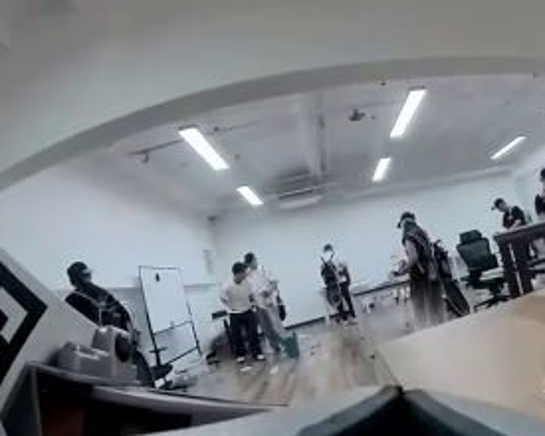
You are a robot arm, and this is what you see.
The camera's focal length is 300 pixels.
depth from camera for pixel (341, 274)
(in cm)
Looks like 500.1 centimeters.
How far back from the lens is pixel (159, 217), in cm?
544.1 centimeters from the camera.
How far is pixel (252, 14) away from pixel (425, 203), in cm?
Looks like 423.7 centimeters.
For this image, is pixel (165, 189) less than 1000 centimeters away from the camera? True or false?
true
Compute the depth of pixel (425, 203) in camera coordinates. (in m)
4.827 meters.
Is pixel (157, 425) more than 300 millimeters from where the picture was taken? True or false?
false
